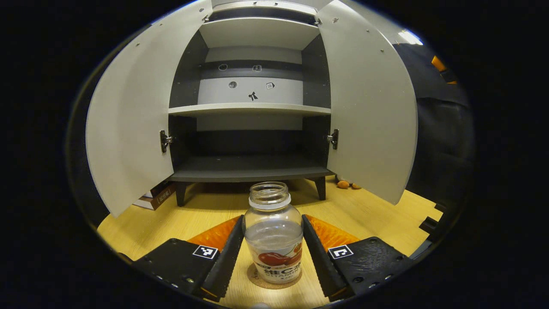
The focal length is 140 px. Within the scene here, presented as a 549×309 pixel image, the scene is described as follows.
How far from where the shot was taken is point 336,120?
1.076 ft

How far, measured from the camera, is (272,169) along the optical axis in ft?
1.225

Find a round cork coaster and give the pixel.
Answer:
(257, 279)

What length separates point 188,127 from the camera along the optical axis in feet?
1.321

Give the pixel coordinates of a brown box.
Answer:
(158,195)

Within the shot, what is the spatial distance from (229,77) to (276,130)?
34.0 centimetres

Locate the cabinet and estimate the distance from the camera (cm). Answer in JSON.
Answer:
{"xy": [251, 171], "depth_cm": 35.6}

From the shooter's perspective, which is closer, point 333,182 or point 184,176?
point 184,176

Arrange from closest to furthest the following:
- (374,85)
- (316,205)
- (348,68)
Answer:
(374,85)
(348,68)
(316,205)

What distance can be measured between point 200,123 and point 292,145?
40.4cm

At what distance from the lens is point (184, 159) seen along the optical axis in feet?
1.288

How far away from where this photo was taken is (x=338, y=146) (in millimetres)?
329

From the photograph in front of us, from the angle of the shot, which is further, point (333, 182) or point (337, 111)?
point (333, 182)

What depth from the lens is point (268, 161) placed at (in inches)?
17.70

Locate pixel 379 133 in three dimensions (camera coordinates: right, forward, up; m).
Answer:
(0.196, 0.196, 0.049)

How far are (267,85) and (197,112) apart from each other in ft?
1.168

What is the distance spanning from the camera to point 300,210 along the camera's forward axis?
0.361 m

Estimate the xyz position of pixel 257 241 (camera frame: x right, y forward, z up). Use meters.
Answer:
(-0.014, 0.099, -0.086)

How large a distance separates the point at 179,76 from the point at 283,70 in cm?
44.7

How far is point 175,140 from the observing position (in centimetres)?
31.3
